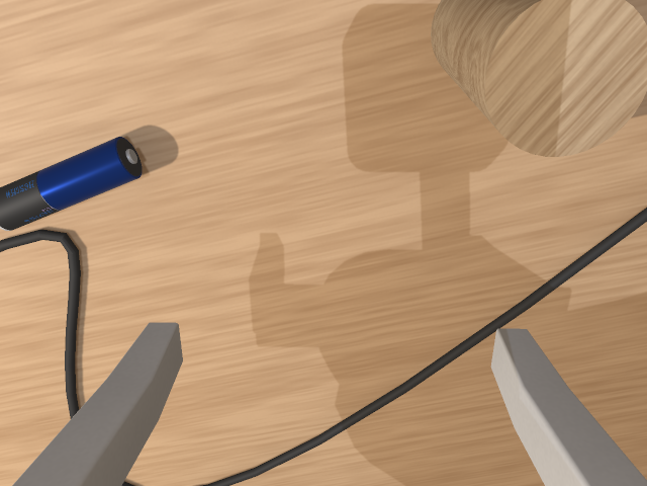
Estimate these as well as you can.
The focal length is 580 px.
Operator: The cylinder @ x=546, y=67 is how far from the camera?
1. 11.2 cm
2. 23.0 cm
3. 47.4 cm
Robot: 1.
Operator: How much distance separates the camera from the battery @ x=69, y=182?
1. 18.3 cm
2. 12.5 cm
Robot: 1.
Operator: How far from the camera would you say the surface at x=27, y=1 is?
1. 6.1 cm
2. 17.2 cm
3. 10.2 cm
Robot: 2.
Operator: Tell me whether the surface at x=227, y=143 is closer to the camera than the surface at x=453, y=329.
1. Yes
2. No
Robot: 1.
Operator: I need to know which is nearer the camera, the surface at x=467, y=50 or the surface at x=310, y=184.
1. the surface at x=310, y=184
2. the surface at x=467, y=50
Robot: 2.
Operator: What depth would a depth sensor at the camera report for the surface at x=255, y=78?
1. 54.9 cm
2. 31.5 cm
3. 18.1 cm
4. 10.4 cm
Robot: 3.
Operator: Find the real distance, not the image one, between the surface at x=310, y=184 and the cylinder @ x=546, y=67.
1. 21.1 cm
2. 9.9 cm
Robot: 2.
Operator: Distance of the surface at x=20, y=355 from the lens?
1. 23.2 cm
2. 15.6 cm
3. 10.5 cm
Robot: 1.
